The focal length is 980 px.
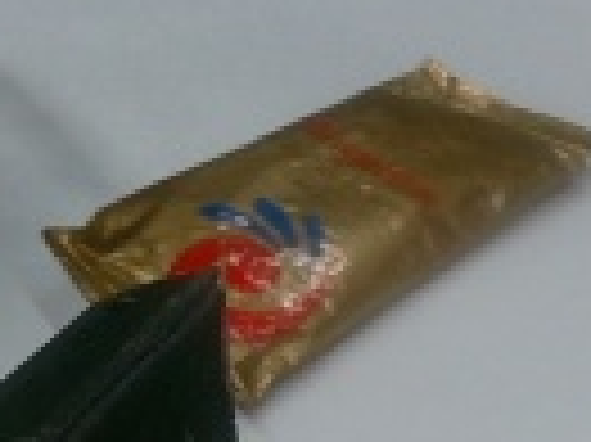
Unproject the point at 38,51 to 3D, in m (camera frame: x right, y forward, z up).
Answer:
(-0.113, 0.490, 0.076)

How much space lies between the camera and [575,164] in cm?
38.2

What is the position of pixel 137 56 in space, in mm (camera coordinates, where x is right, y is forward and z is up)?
(-69, 488, 76)

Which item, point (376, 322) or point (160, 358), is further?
point (376, 322)

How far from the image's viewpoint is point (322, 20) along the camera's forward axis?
1.705 feet

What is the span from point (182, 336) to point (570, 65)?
1.404ft

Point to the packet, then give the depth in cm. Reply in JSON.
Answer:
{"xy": [313, 218], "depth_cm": 33.7}

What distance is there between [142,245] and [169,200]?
0.95 inches

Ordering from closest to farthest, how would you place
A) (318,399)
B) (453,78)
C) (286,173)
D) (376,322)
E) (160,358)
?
(160,358) → (318,399) → (376,322) → (286,173) → (453,78)

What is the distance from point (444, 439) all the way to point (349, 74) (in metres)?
0.230

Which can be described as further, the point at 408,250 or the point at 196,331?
the point at 408,250

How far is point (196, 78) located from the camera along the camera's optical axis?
1.539 ft

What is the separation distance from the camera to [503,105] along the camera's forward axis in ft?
1.340

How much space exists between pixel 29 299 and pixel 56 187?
2.62 inches

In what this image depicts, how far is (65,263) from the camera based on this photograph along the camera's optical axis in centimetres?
33.2

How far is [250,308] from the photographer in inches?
12.09

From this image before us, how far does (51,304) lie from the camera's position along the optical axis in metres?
0.343

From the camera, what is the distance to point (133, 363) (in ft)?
0.268
